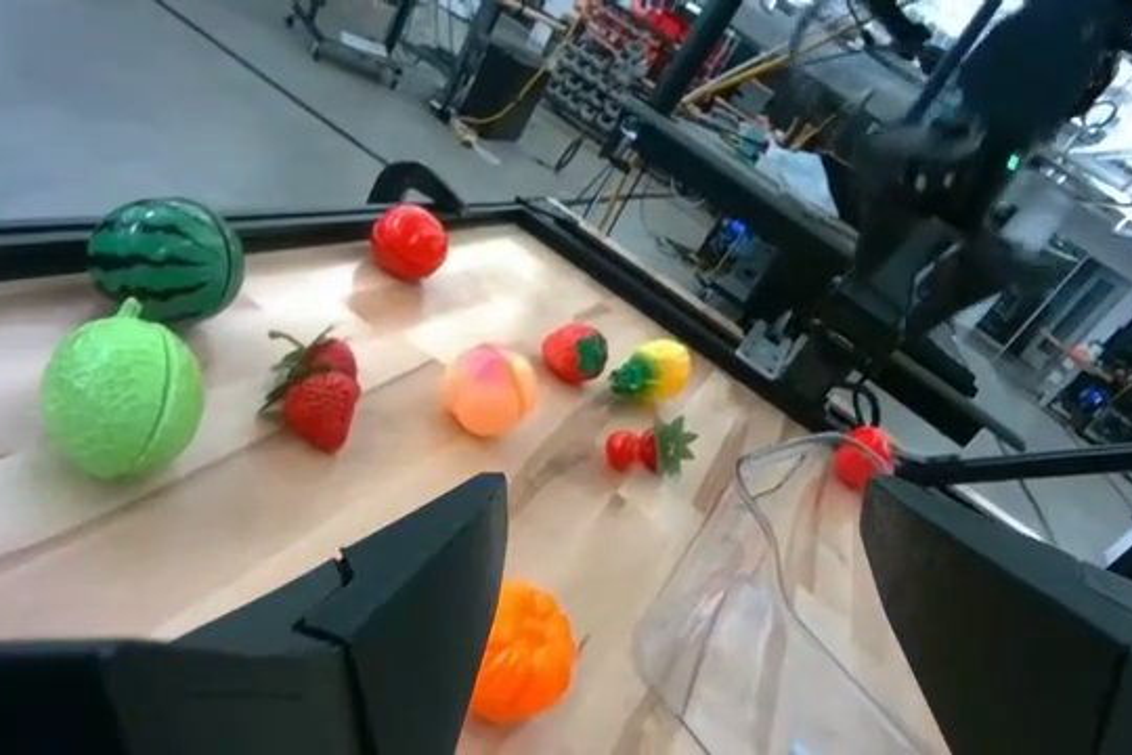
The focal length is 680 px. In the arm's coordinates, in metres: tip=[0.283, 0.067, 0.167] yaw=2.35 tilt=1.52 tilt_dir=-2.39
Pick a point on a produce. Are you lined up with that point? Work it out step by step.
Produce: pixel (124, 391)
Where the gripper would land if lowered vertically: below the picture
Gap right in the picture ≈ -0.144 m
Gap up in the picture ≈ 0.122 m
Picture right, in the arm's axes = (cos(yaw), sin(yaw)) = (cos(2.35), sin(2.35)) = (-0.703, 0.711)
Picture up, in the arm's axes = (-sin(yaw), cos(yaw)) = (-0.711, -0.703)
Move = gap right × picture right + gap up × picture up = -0.144 × (-0.703, 0.711) + 0.122 × (-0.711, -0.703) = (0.014, -0.188) m
New position = tip + move = (0.283, 0.067) + (0.014, -0.188) = (0.297, -0.121) m
Length of the move = √(0.014² + (-0.188)²) = 0.189 m
Lined up (within 0.02 m)? 0.189 ≥ 0.02, so no
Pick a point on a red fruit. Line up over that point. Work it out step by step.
Red fruit: pixel (407, 238)
Where the gripper would land if lowered vertically: below the picture
Gap right in the picture ≈ -0.127 m
Gap up in the picture ≈ 0.395 m
Picture right, in the arm's axes = (cos(yaw), sin(yaw)) = (cos(2.35), sin(2.35)) = (-0.703, 0.711)
Picture up, in the arm's axes = (-sin(yaw), cos(yaw)) = (-0.711, -0.703)
Move = gap right × picture right + gap up × picture up = -0.127 × (-0.703, 0.711) + 0.395 × (-0.711, -0.703) = (-0.192, -0.368) m
New position = tip + move = (0.283, 0.067) + (-0.192, -0.368) = (0.091, -0.301) m
Length of the move = √((-0.192)² + (-0.368)²) = 0.415 m
Lined up already (within 0.02 m)? 0.415 ≥ 0.02, so no
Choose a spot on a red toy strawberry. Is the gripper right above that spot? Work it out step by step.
Red toy strawberry: pixel (575, 344)
Where the gripper would land if lowered vertically: below the picture
Gap right in the picture ≈ 0.014 m
Gap up in the picture ≈ 0.370 m
Picture right, in the arm's axes = (cos(yaw), sin(yaw)) = (cos(2.35), sin(2.35)) = (-0.703, 0.711)
Picture up, in the arm's axes = (-sin(yaw), cos(yaw)) = (-0.711, -0.703)
Move = gap right × picture right + gap up × picture up = 0.014 × (-0.703, 0.711) + 0.370 × (-0.711, -0.703) = (-0.273, -0.250) m
New position = tip + move = (0.283, 0.067) + (-0.273, -0.250) = (0.010, -0.183) m
Length of the move = √((-0.273)² + (-0.250)²) = 0.370 m
Lined up (within 0.02 m)? 0.370 ≥ 0.02, so no
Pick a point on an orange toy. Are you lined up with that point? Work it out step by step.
Orange toy: pixel (487, 378)
Where the gripper would land if lowered vertically: below the picture
Gap right in the picture ≈ -0.032 m
Gap up in the picture ≈ 0.254 m
Picture right, in the arm's axes = (cos(yaw), sin(yaw)) = (cos(2.35), sin(2.35)) = (-0.703, 0.711)
Picture up, in the arm's axes = (-sin(yaw), cos(yaw)) = (-0.711, -0.703)
Move = gap right × picture right + gap up × picture up = -0.032 × (-0.703, 0.711) + 0.254 × (-0.711, -0.703) = (-0.158, -0.201) m
New position = tip + move = (0.283, 0.067) + (-0.158, -0.201) = (0.125, -0.134) m
Length of the move = √((-0.158)² + (-0.201)²) = 0.256 m
Lined up (within 0.02 m)? 0.256 ≥ 0.02, so no
